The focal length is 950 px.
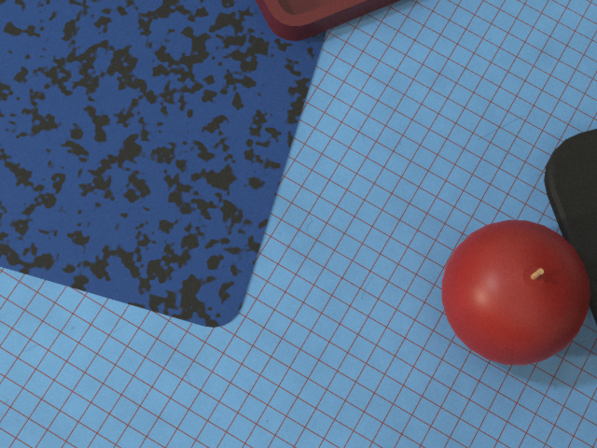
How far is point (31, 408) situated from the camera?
0.439 meters

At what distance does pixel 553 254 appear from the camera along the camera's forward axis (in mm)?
411

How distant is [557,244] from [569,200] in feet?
0.203

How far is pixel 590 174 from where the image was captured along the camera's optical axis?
1.560ft

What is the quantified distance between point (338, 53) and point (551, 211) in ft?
0.448

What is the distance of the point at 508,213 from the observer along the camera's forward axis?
478 mm

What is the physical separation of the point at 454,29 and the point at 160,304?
21.2cm

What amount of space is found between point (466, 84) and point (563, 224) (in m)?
0.089

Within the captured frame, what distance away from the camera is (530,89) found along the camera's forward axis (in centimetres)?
49.8

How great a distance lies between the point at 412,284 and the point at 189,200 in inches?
4.61

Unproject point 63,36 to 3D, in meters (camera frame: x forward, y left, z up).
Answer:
(0.491, 0.121, 0.096)

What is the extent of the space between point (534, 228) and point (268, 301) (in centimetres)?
13.0

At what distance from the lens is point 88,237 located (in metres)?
0.462

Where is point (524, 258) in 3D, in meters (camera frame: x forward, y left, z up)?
(0.409, -0.097, -0.015)

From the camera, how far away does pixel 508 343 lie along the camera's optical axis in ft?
1.347

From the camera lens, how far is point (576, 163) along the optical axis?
1.563 ft

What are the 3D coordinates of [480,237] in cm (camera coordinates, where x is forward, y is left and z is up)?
(42.3, -8.1, -0.6)

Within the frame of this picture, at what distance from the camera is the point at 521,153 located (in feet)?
1.599
